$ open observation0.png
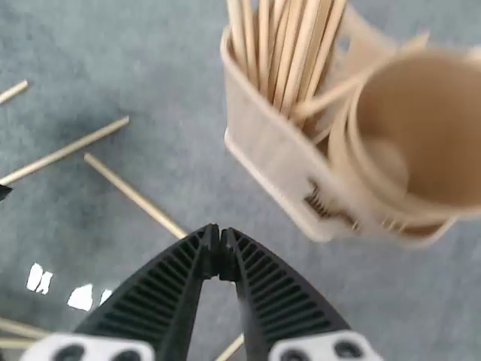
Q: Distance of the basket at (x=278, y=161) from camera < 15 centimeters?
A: no
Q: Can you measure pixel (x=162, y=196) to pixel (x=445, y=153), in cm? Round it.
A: Just about 23 centimeters.
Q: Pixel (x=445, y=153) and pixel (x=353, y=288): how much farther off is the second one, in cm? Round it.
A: 13 centimeters farther.
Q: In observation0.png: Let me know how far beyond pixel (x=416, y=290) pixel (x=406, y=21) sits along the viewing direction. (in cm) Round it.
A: It's 6 centimeters farther away.
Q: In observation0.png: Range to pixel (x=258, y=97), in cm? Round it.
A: It's about 18 centimeters away.
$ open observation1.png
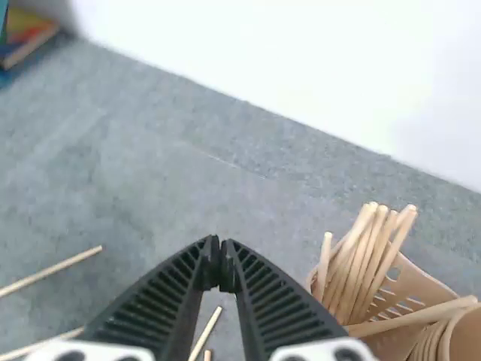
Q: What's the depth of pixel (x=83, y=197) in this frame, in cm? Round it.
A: 40 centimeters, roughly.
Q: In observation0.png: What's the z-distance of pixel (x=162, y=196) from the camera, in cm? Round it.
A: 31 centimeters from the camera.
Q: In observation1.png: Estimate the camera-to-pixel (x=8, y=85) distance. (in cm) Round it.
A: I'd estimate 49 centimeters.
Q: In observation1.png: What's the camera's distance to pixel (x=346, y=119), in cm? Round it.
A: Maybe 46 centimeters.
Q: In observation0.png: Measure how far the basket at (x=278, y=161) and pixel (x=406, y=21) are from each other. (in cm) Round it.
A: That's roughly 26 centimeters.
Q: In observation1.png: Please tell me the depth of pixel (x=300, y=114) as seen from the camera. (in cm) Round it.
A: I'd say 49 centimeters.
